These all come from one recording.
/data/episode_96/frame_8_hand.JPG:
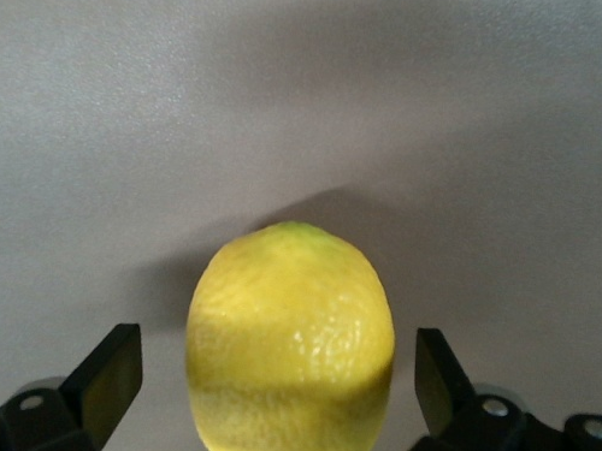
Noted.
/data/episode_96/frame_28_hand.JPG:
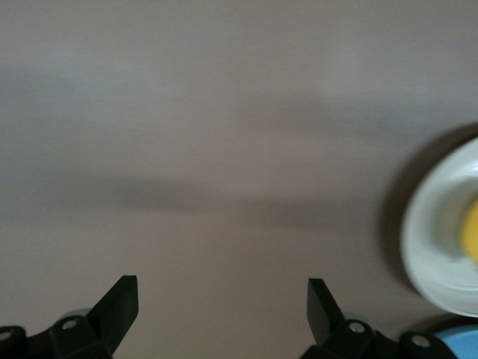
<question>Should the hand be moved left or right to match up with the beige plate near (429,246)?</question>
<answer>Right.</answer>
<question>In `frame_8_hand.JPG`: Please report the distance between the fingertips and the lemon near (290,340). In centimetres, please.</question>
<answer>5.6 centimeters.</answer>
